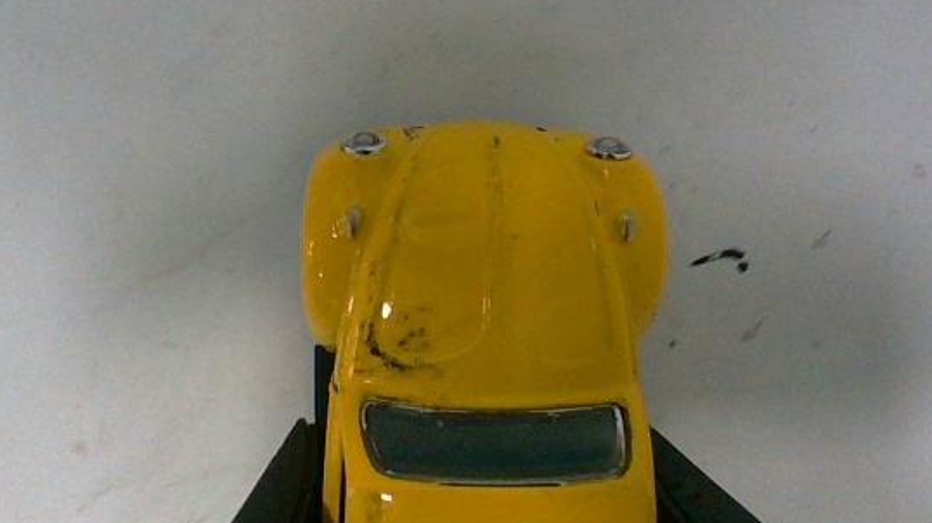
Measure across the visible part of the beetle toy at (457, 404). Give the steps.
Actual span ≈ 3.6 cm
Edge pixels: (328, 404), (643, 404)
Apparent span = 643 - 328 = 315 px
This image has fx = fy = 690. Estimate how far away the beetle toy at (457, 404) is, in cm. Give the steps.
Distance from the camera = focal length × actual span / apparent span = 690 × 3.6 / 315 = 7.9 cm
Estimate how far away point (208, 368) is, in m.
0.106
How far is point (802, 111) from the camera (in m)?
0.113
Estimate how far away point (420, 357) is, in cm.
7.7
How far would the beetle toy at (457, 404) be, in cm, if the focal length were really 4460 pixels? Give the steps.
Distance from the camera = focal length × actual span / apparent span = 4460 × 3.6 / 315 = 51.0 cm
